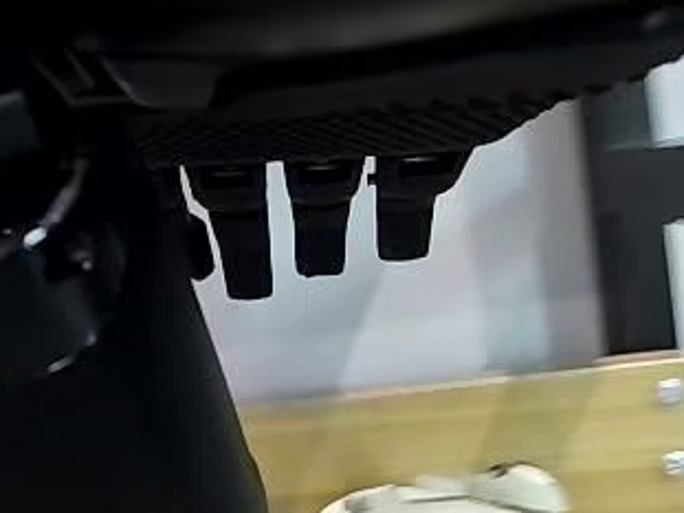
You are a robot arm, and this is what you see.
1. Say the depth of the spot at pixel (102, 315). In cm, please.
approx. 5.2 centimetres
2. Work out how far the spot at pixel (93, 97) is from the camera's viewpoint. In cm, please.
approx. 5.6 centimetres
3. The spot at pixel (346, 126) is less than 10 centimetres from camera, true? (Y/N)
Y
